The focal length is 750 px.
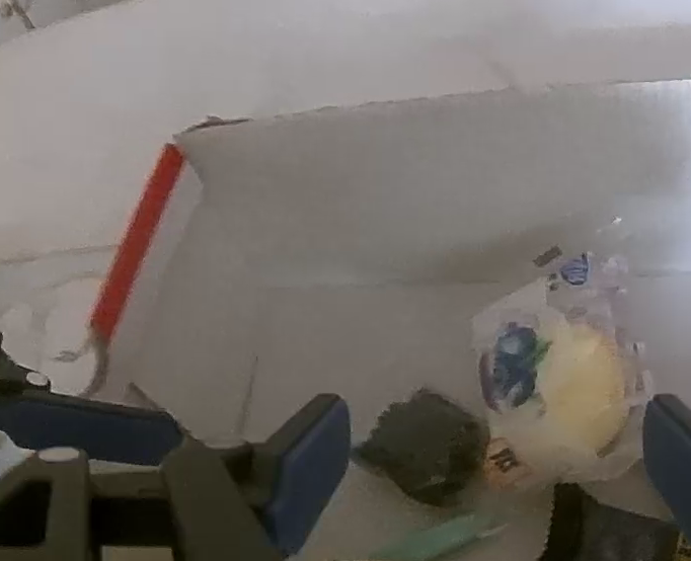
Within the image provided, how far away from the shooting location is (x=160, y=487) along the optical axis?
0.301ft

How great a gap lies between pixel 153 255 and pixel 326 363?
10.1 centimetres

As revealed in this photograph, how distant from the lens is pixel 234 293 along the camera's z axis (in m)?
0.354

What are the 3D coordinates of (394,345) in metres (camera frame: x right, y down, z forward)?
(0.022, 0.030, 0.344)

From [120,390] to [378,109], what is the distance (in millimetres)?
142

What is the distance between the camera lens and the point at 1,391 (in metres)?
0.207

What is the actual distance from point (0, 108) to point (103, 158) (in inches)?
8.20

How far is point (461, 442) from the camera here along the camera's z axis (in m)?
0.285

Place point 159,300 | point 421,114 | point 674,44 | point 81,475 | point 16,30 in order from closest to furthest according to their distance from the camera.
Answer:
point 81,475 → point 421,114 → point 159,300 → point 674,44 → point 16,30

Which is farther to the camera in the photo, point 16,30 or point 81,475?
point 16,30

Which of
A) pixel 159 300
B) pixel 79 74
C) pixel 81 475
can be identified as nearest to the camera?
pixel 81 475

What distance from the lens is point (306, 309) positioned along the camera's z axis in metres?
0.374

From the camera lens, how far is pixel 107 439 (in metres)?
0.224

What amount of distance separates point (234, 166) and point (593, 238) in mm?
155

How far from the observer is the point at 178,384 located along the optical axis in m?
0.307

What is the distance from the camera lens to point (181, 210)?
0.314m

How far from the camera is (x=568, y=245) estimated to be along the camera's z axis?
1.024 ft

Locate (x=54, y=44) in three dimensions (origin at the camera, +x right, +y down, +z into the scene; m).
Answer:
(-0.298, -0.225, 0.686)

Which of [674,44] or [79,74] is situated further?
[79,74]

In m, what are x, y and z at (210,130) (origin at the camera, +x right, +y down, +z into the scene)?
(-0.057, -0.060, 0.304)

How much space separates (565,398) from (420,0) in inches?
13.88

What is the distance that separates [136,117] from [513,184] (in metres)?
0.351
